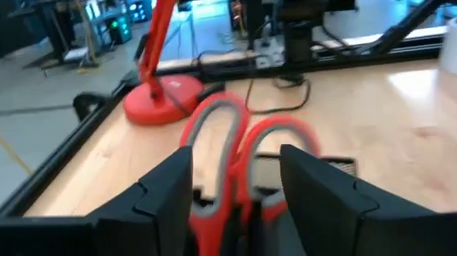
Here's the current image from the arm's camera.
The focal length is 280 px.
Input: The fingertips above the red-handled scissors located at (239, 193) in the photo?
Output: yes
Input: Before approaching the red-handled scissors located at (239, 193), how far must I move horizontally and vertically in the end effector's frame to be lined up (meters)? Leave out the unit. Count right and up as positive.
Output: (0.004, -0.028)
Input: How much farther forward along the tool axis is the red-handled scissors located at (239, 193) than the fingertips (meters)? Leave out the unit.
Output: 0.012
